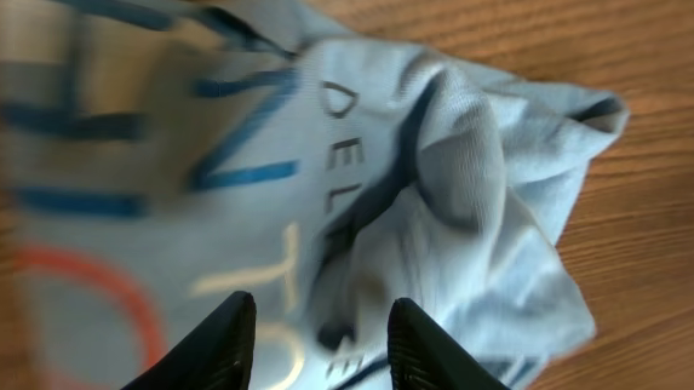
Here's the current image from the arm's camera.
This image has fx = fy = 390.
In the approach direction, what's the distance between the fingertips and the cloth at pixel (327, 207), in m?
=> Approx. 0.047 m.
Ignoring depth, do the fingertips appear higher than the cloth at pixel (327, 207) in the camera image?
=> No.
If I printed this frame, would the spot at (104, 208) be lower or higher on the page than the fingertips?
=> Higher.
